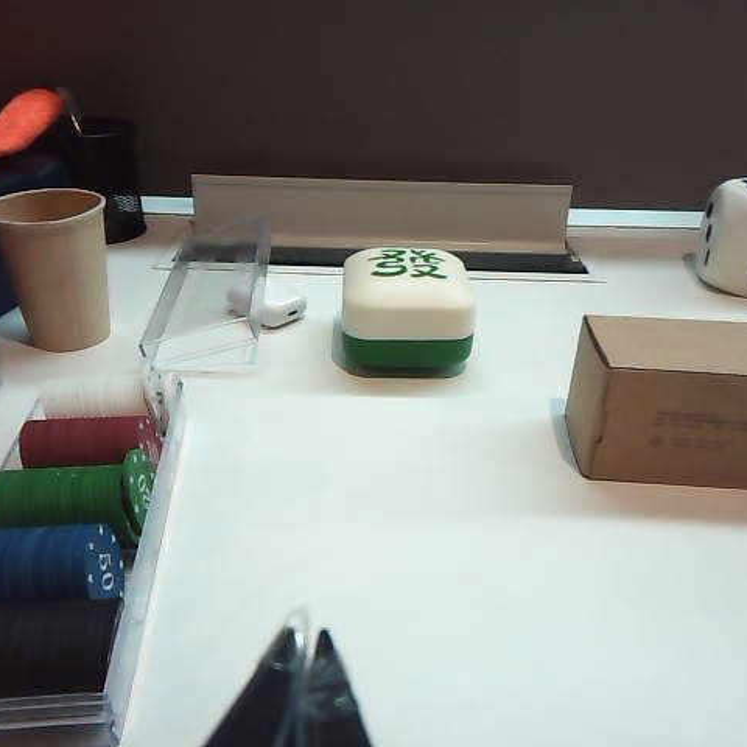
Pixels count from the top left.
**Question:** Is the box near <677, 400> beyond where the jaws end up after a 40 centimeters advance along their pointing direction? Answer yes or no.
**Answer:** no

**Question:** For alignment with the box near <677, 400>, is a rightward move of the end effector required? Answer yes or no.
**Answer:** yes

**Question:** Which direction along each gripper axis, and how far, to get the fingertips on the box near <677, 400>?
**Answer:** right 15.8 centimeters; down 10.0 centimeters; forward 23.6 centimeters

